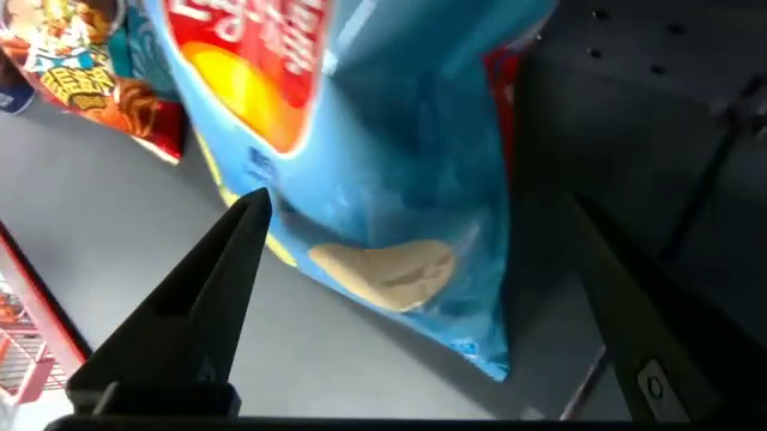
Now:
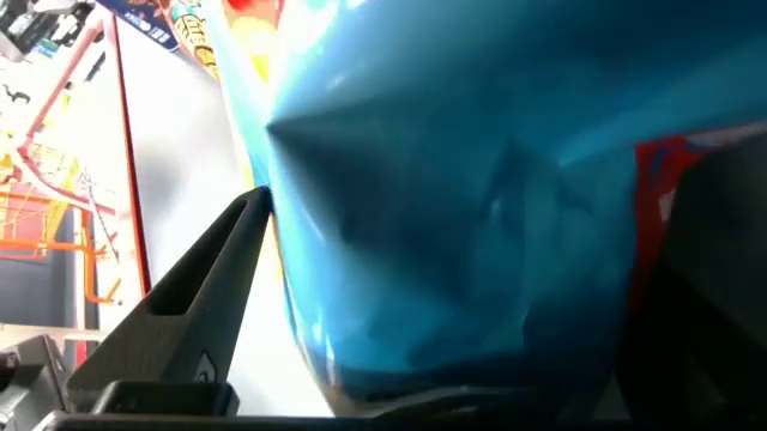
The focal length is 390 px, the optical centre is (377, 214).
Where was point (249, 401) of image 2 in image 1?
hidden
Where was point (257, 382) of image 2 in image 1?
hidden
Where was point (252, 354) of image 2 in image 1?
hidden
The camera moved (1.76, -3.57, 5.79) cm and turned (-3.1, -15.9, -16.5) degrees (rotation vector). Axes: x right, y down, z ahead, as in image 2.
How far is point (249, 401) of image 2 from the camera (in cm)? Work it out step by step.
In image 1: hidden, so can't triangulate
Depth ≈ 18.9 cm
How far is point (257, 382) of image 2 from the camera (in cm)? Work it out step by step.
In image 1: hidden, so can't triangulate
Depth ≈ 19.0 cm
